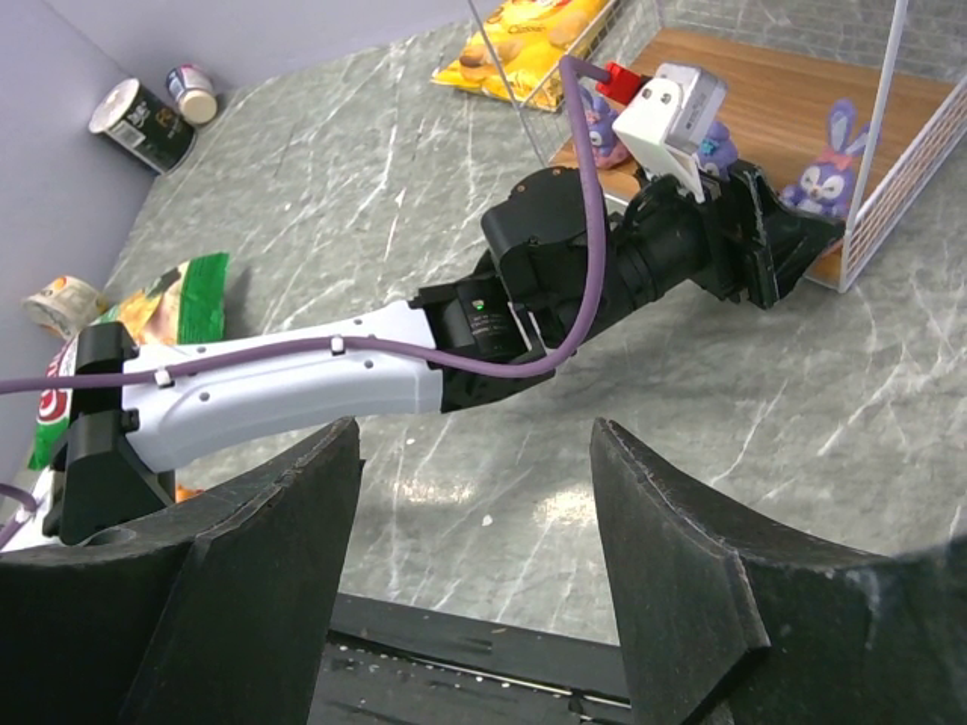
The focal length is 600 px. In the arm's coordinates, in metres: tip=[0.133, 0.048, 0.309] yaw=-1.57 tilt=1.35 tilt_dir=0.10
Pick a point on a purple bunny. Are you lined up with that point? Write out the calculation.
Purple bunny: pixel (824, 188)
Going straight down, the gripper lands at: (678, 570)
Gap right in the image ~ 0.138 m
Gap up in the image ~ 0.241 m
Image right, in the arm's axes = (cos(yaw), sin(yaw)) = (cos(-1.57), sin(-1.57)) = (0.001, -1.000)
Image up, in the arm's axes = (-sin(yaw), cos(yaw)) = (1.000, 0.001)
Move = gap right * image right + gap up * image up = 0.138 * (0.001, -1.000) + 0.241 * (1.000, 0.001) = (0.241, -0.138) m
Target = tip + move = (0.133, 0.048) + (0.241, -0.138) = (0.374, -0.090) m
Distance to move = sqrt(0.241**2 + (-0.138)**2) = 0.278 m
Lined up (within 0.02 m)? 0.278 >= 0.02, so no
